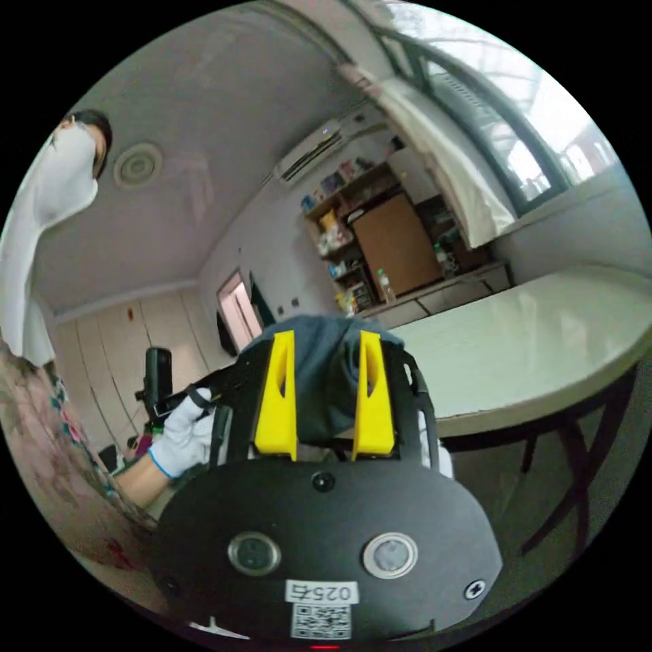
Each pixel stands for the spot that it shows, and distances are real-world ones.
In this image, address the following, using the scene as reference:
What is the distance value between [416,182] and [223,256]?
317.9 centimetres

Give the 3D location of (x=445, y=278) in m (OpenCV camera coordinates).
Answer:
(0.807, -0.385, 1.129)

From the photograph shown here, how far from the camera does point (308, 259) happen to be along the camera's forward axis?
6.941ft

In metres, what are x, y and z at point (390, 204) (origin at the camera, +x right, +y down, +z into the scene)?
(0.499, -1.032, 1.261)

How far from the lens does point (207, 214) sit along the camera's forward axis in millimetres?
2136

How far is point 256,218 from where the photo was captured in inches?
91.18

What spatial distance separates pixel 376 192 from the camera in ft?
4.394

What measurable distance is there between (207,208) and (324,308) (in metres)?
2.200

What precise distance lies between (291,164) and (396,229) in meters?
1.443

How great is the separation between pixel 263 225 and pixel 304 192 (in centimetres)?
79.1

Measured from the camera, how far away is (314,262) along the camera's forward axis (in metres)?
2.090

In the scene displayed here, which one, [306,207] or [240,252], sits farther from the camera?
[240,252]

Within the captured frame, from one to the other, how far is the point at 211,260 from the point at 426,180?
3.744 meters

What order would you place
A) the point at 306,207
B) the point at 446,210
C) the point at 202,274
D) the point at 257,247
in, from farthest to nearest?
the point at 202,274 → the point at 257,247 → the point at 306,207 → the point at 446,210

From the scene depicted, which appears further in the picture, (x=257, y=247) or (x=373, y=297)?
(x=257, y=247)

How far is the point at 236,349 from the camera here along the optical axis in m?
3.491

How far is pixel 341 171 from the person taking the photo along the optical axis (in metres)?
1.409

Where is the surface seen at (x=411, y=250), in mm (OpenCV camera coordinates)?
(620, -611, 1242)

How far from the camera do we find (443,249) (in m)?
1.121

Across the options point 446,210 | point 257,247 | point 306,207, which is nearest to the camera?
point 446,210

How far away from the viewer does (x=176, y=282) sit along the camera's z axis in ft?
11.074

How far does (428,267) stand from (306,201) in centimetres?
139.7

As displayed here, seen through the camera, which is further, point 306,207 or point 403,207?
point 306,207
